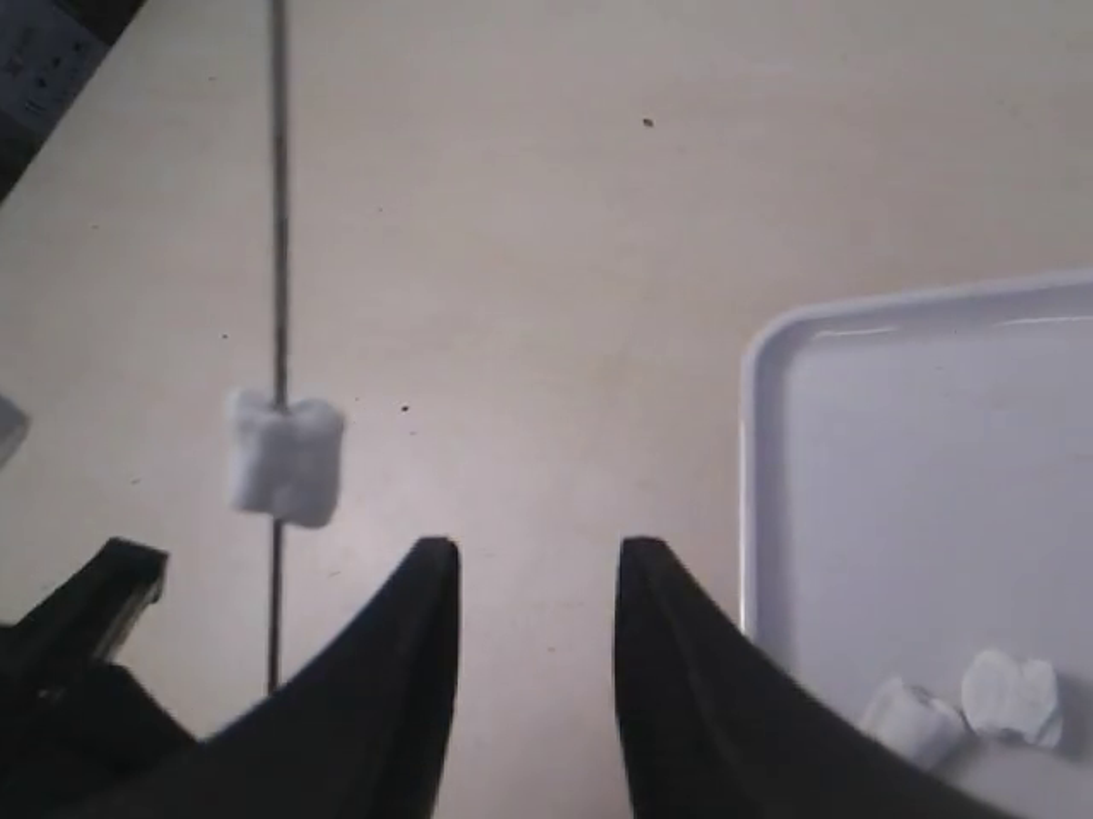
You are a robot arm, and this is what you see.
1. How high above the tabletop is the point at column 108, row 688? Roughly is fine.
It's 7 inches up.
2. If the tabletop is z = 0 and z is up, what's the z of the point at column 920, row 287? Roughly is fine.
It's 0 inches up.
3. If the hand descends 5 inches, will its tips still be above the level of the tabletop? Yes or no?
yes
